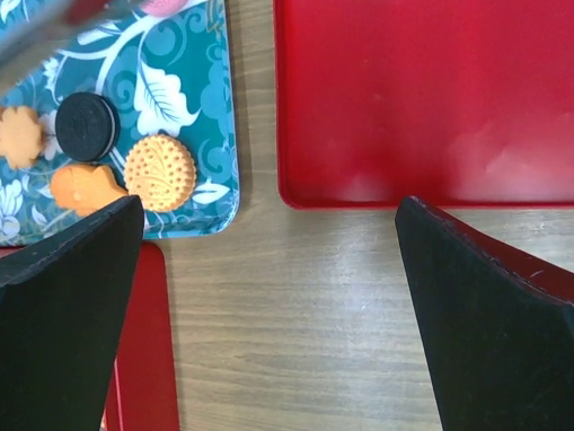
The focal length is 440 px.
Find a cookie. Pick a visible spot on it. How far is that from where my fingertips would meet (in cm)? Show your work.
Where the fingertips would meet: at (263, 257), depth: about 14.9 cm
Cookie: at (160, 173), depth: about 27.0 cm
Ahead = object depth - fingertip depth = 27.0 - 14.9 = 12.1 cm
Right of the fingertips: about -6.4 cm
Down from the fingertips: about -3.8 cm
Straight-line distance = sqrt(ahead^2 + right^2 + down^2) = sqrt(12.1^2 + (-6.4)^2 + (-3.8)^2) = 14.2 cm
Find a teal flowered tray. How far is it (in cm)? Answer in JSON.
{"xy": [160, 68], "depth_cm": 27.8}
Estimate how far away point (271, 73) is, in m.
0.257
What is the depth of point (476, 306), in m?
0.098
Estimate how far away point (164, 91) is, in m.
0.278
